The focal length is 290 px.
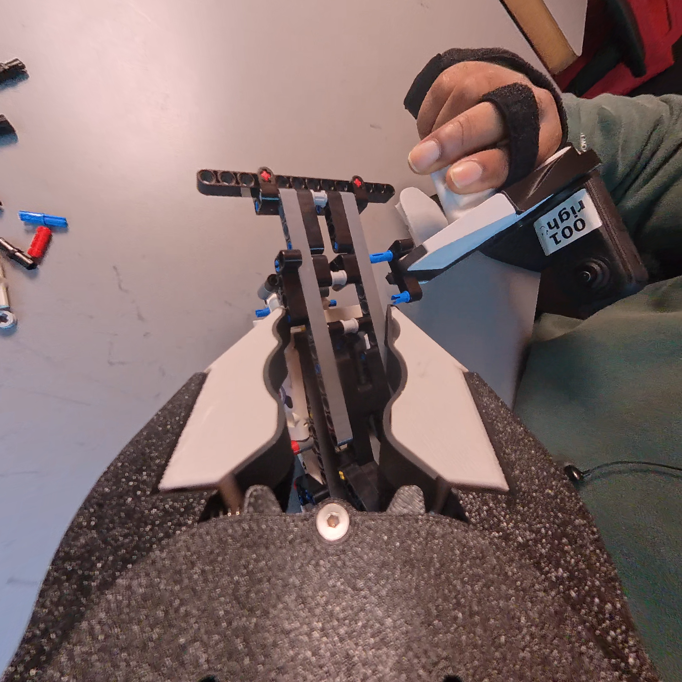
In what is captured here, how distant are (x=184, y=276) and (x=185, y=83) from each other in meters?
0.129

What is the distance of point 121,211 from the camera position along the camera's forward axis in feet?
0.517

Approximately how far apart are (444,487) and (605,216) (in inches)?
9.20

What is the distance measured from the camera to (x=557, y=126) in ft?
0.559

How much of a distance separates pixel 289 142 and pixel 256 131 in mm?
24

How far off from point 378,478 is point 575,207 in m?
0.233

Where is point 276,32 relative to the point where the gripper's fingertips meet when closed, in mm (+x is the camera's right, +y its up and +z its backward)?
(-50, 225, -69)

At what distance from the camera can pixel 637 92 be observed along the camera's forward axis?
74.2 centimetres

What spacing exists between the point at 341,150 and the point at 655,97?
30.5cm

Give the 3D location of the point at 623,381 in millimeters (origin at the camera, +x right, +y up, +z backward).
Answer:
(234, -34, -237)

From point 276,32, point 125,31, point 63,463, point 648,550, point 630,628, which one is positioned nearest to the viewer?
point 630,628

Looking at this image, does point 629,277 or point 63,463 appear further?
point 629,277

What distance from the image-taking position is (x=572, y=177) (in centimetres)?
15.0

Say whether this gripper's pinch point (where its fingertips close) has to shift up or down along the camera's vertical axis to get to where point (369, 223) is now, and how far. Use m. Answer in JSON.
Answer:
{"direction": "up", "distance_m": 0.085}

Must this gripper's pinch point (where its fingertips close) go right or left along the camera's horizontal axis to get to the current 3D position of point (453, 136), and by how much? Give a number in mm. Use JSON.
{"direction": "right", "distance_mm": 57}

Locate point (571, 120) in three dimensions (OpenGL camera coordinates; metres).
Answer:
(0.201, 0.192, -0.249)

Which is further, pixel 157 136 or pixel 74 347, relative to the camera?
pixel 157 136

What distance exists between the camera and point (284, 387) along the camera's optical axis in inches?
5.39

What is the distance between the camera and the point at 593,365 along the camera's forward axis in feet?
0.852

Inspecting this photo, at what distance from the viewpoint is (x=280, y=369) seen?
10.2 centimetres

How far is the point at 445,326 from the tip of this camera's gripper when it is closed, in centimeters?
15.1

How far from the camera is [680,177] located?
0.876ft

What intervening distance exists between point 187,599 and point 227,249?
17.7 centimetres

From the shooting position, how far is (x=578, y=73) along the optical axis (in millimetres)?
695

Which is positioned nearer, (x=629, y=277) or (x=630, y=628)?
(x=630, y=628)

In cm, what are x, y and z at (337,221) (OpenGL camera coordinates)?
(-0.1, 5.6, -13.5)

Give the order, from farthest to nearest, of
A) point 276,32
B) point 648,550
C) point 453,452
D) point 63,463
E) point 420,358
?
point 276,32, point 648,550, point 63,463, point 420,358, point 453,452
